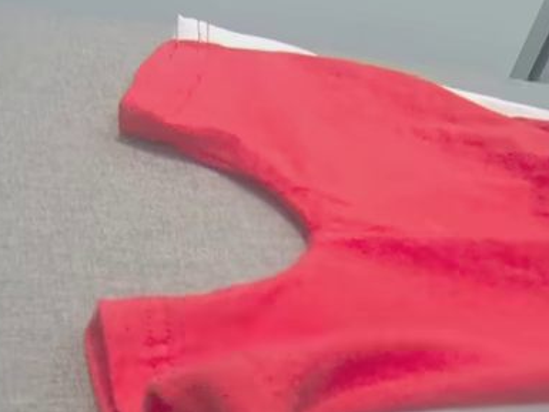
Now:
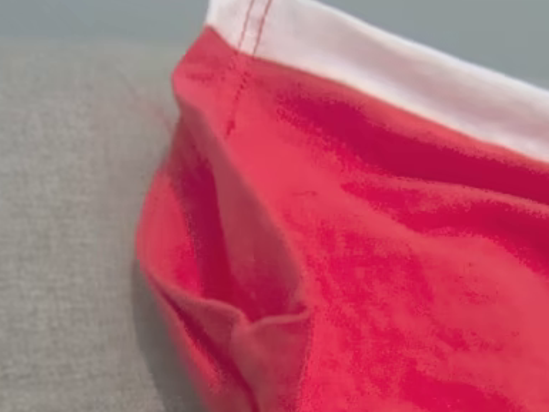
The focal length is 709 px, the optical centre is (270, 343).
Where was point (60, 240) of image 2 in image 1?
[122, 55]
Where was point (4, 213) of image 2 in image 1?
[95, 44]
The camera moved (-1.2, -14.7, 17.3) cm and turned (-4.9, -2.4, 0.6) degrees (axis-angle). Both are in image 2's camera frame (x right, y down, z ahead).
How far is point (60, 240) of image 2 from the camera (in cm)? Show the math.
Same point in image 1: (122, 55)
Lens distortion: small
Without the rotation = (122, 55) rotated by (4.9, 2.4, -0.6) degrees = (144, -14)
Disparity in y = -14 - 240 = -254 px
Pixels from centre = -14 - 343 = -357 px
Depth = (focal length * move down - pixels from centre * move ahead) / disparity = (709 * (-14.7) - (-357) * 17.3) / (-254) = (-10422.3 - (-6176.1)) / (-254) = -4246.2 / (-254) = 16.7 cm
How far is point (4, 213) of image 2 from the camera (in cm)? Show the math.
Same point in image 1: (95, 44)
Lens distortion: small
Without the rotation = (95, 44) rotated by (4.9, 2.4, -0.6) degrees = (116, -25)
Disparity in y = -25 - 213 = -238 px
Pixels from centre = -25 - 343 = -368 px
Depth = (focal length * move down - pixels from centre * move ahead) / disparity = (709 * (-14.7) - (-368) * 17.3) / (-238) = (-10422.3 - (-6366.4)) / (-238) = -4055.9 / (-238) = 17.0 cm
